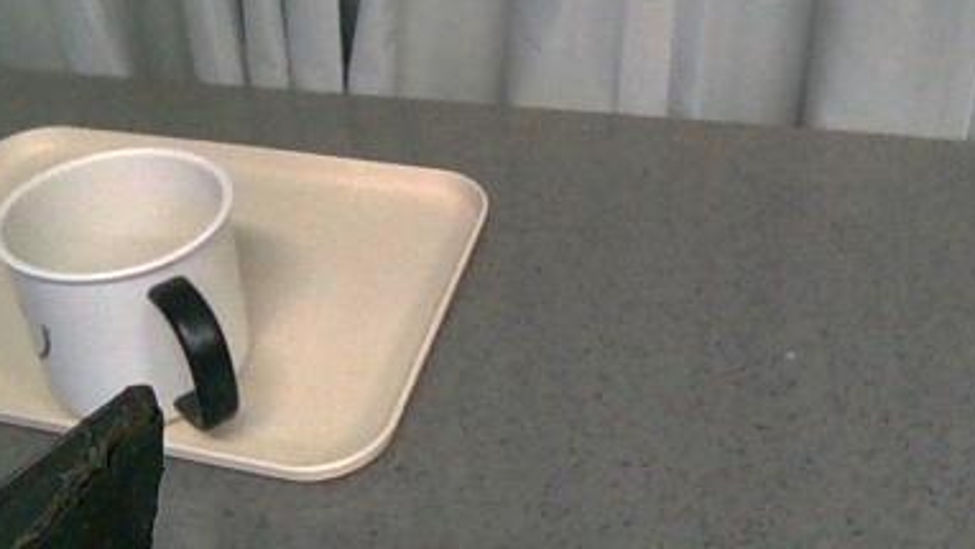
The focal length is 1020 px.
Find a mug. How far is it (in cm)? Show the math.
Pixel: (88, 297)
Endpoints: (22, 306), (240, 279)
Apparent size = √((240 − 22)² + (306 − 279)²) = 220 px
Real size ≈ 8.5 cm
Depth = focal length × real size ÷ apparent size = 1020 × 8.5 ÷ 220 = 39.4 cm
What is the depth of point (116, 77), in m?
0.731
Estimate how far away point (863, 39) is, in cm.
59.7
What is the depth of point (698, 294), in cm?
50.4
